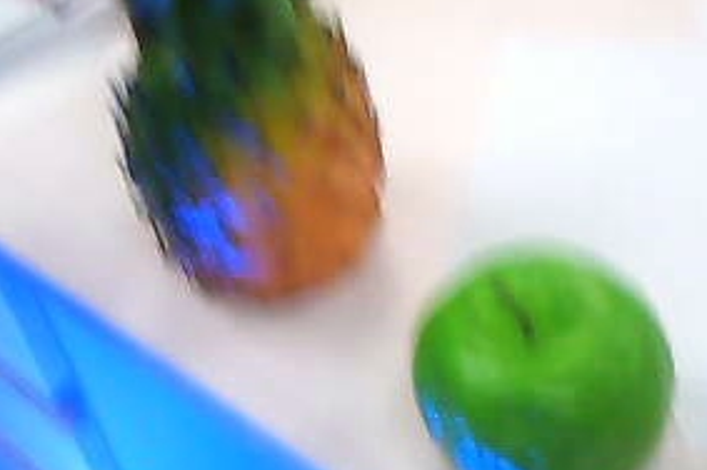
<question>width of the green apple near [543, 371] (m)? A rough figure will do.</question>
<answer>Best guess: 0.08 m.</answer>
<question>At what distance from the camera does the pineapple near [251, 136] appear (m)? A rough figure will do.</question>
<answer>Close to 0.39 m.</answer>
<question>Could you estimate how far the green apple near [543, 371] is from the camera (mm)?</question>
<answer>I'd estimate 332 mm.</answer>
